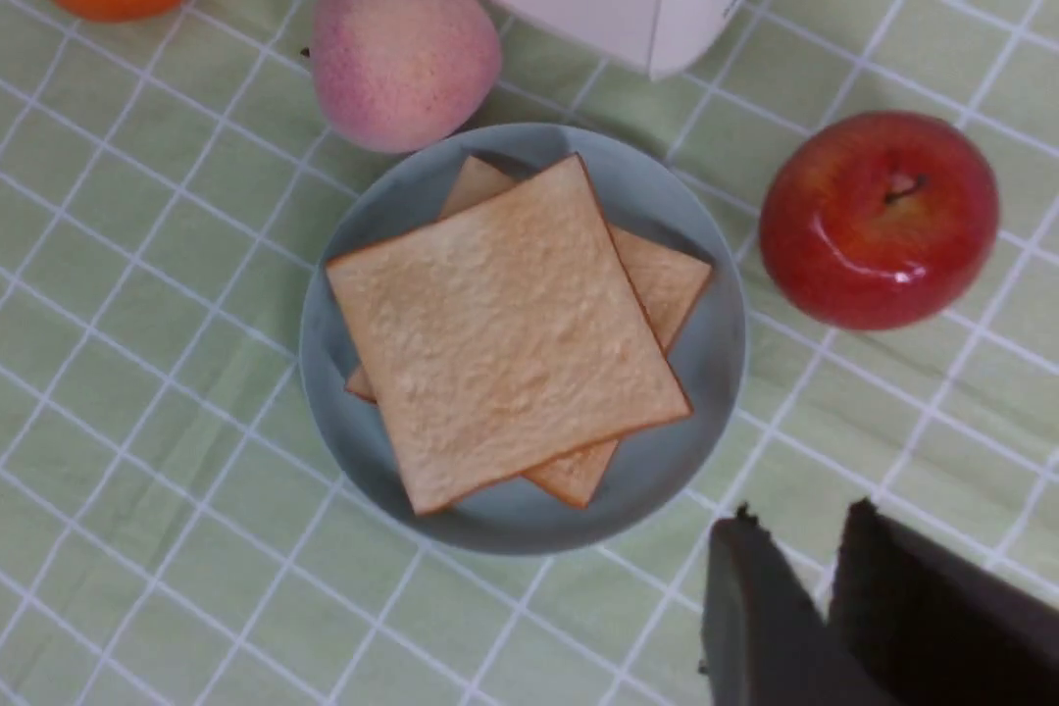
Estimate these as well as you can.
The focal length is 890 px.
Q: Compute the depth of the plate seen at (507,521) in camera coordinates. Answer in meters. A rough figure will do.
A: about 0.38 meters
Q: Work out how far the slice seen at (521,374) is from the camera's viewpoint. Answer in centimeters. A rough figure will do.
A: about 35 centimeters
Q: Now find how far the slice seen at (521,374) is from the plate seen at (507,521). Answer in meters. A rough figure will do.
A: about 0.07 meters
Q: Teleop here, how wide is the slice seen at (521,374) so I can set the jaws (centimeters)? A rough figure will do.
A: about 11 centimeters
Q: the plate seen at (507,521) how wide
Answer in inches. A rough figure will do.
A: about 7 inches
